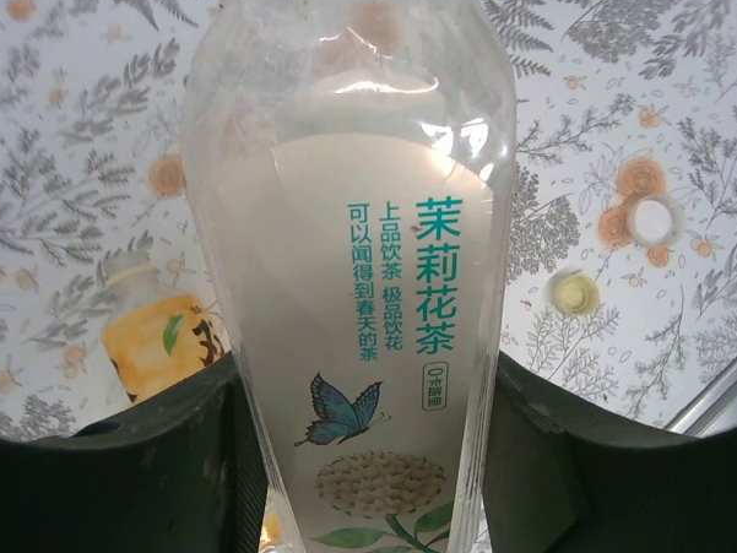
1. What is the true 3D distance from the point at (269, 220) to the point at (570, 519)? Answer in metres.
Roughly 0.059 m.
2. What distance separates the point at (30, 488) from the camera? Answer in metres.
Roughly 0.042 m.
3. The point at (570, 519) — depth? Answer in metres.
Roughly 0.065 m.
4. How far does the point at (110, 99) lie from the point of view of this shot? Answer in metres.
Roughly 0.342 m.
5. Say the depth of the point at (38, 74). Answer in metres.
Roughly 0.340 m.
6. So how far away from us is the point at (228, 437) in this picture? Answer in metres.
Roughly 0.092 m.
